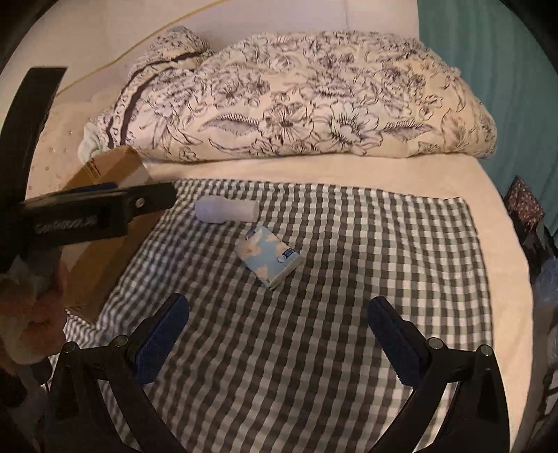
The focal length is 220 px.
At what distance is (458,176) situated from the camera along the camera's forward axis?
0.305 m

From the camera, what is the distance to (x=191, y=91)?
39.5 centimetres

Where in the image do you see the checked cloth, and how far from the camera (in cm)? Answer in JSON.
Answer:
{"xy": [349, 296], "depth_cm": 21.8}

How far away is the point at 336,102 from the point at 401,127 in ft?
0.440

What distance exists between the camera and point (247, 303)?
239 millimetres

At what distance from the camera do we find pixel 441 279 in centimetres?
19.6

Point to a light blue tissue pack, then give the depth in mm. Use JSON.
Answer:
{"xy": [269, 257], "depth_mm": 251}

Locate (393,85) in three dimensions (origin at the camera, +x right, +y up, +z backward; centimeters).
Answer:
(23.3, 30.0, -31.2)

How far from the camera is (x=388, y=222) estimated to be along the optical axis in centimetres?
26.1

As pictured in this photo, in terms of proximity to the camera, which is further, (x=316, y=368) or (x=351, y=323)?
(x=351, y=323)

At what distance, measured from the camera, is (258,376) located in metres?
0.181

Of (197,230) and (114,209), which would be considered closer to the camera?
(114,209)

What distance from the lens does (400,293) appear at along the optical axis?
20.4 cm

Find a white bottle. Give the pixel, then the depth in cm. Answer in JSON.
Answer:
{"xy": [227, 209], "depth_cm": 31.3}

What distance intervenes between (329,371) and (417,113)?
18.02 inches

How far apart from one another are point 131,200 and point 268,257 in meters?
0.176

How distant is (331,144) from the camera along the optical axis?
14.67 inches

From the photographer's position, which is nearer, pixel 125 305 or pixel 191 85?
pixel 125 305

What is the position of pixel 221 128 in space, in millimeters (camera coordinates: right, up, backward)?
(-117, 215, -389)

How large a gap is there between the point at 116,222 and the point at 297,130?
35.3 centimetres

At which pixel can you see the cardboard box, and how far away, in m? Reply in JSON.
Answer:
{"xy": [115, 174], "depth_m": 0.252}

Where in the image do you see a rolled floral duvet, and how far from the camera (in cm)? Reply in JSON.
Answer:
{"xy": [296, 98], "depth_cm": 35.6}
